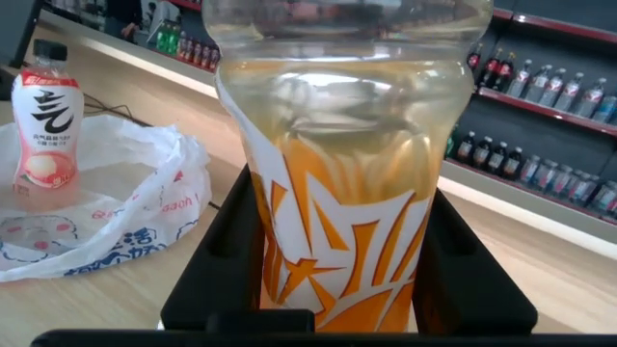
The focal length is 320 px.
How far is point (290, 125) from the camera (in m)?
0.070
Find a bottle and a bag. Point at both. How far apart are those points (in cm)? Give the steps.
Bottle: at (48, 96), depth ≈ 36.3 cm
Bag: at (147, 193), depth ≈ 37.9 cm
Gap in the image plane ≈ 15.4 cm
Depth gap = 37.9 - 36.3 = 1.6 cm
Distance = √(gap in the image plane² + depth gap²) = √(15.4² + 1.6²) = 15.5 cm
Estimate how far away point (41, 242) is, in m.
0.363
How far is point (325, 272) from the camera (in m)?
0.082
